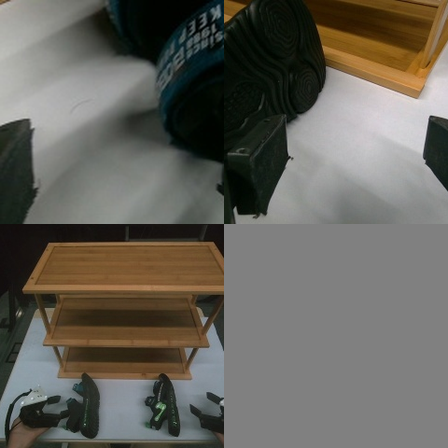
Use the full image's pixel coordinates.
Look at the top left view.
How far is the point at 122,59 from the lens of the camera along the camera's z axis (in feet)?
0.521

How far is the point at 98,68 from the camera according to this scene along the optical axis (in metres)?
0.153

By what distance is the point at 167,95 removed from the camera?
0.102 metres

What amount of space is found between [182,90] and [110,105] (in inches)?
1.95

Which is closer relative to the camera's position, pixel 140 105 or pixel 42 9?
pixel 140 105

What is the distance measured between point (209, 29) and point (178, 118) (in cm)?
2.9

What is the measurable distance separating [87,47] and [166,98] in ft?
0.224

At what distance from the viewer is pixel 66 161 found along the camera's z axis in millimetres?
123

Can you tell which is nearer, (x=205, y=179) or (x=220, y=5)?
(x=220, y=5)

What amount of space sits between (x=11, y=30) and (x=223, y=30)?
104mm

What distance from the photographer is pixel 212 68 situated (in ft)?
0.296

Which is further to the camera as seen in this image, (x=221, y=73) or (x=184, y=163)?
(x=184, y=163)

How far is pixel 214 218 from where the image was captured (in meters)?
0.121

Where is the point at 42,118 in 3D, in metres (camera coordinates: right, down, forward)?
(-0.028, 0.003, 0.132)

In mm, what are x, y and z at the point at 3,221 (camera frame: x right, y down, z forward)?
(-24, 25, 71)

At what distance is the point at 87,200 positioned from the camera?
116mm

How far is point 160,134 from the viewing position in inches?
5.43

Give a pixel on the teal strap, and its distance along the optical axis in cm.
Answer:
[214,36], 9.1 cm
